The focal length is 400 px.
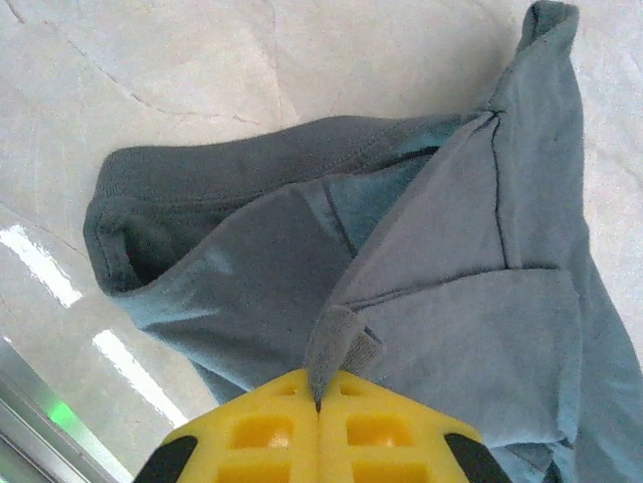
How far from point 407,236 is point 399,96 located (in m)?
0.081

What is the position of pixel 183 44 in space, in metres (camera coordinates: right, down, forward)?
(-0.056, -0.083, 0.164)

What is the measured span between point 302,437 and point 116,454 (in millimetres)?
165

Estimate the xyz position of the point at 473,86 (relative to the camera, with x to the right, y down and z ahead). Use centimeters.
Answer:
(8.4, -8.3, 20.8)

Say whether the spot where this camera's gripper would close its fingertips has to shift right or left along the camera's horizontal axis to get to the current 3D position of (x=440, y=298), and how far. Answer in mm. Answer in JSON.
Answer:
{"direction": "right", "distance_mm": 53}

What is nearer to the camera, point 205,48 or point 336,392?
point 336,392

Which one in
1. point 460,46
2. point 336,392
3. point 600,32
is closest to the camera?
point 336,392

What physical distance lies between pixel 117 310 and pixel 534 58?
22.3 cm

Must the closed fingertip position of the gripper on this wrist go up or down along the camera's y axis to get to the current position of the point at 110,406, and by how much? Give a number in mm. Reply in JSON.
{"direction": "down", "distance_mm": 39}

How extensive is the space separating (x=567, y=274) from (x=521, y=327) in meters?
0.041

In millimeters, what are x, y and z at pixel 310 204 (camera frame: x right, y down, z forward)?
(-2, -17, 178)

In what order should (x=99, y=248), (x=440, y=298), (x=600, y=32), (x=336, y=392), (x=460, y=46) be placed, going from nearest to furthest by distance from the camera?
1. (x=336, y=392)
2. (x=99, y=248)
3. (x=440, y=298)
4. (x=460, y=46)
5. (x=600, y=32)

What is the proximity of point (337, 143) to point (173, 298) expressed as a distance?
99 millimetres

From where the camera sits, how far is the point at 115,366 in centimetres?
17.6

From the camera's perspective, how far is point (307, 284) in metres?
0.183

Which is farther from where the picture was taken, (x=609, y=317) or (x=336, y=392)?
(x=609, y=317)

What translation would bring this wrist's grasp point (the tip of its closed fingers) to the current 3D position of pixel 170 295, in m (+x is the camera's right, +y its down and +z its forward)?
(-0.058, -0.015, 0.062)

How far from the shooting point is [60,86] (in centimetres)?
15.4

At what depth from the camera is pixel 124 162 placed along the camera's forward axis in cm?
16.2

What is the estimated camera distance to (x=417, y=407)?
7.2 centimetres

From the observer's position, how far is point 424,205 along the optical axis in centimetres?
16.2

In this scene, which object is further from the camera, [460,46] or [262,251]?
[460,46]

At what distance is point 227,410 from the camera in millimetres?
71

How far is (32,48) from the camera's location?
150mm

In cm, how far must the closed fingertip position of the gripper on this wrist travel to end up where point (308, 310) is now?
9.2

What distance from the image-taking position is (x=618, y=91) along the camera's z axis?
0.785ft
